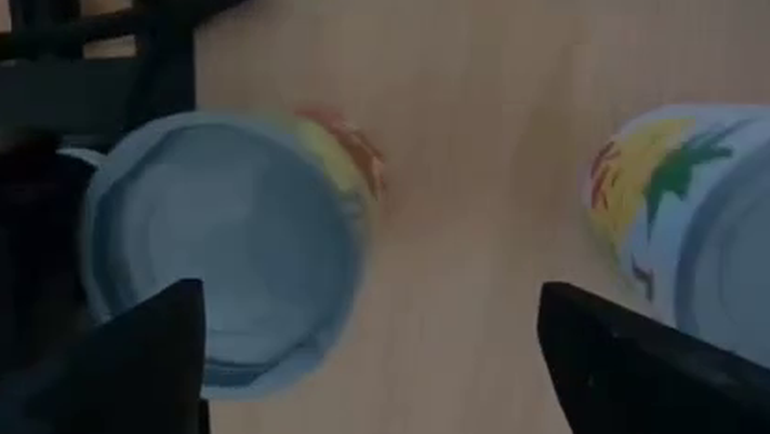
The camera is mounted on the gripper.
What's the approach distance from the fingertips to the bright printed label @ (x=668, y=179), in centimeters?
2.9 centimetres along the approach axis.

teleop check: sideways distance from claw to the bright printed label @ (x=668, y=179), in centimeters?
6.4 centimetres to the right, approximately.

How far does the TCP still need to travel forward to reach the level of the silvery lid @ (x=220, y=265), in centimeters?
Approx. 2.7 centimetres.

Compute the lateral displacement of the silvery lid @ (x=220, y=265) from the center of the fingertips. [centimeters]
I'd say 3.5 centimetres to the left.

